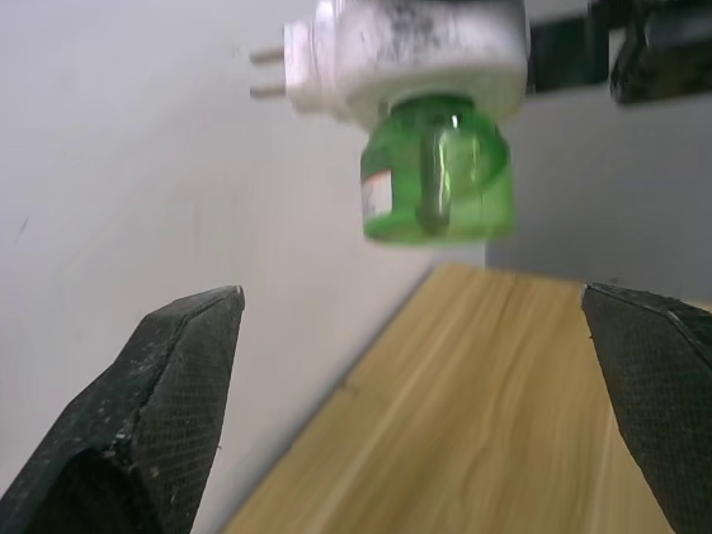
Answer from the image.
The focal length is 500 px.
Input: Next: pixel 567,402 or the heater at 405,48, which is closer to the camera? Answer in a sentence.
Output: Checking pixel 567,402 against the heater at 405,48, the one with less depth is the heater at 405,48.
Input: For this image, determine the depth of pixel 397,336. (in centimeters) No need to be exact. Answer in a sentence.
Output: Pixel 397,336 sits 44 cm from the camera.
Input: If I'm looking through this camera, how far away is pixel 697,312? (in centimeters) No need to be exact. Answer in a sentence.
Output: Along the camera's viewing axis, pixel 697,312 is 8 cm out.
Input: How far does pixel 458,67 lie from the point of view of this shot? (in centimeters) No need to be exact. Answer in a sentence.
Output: Measured from the camera, pixel 458,67 is 10 cm away.
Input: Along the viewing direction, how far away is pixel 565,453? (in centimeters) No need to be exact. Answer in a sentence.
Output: Pixel 565,453 sits 31 cm from the camera.
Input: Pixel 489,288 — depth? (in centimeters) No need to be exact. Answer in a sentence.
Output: Pixel 489,288 appears at a camera distance of 50 cm.
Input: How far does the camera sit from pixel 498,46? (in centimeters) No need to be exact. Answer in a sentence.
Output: From the lens, pixel 498,46 is about 10 cm away.
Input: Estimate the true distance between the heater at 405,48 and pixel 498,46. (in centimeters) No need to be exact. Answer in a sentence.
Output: In the real scene, the heater at 405,48 and pixel 498,46 are separated by 2 cm, point to point.
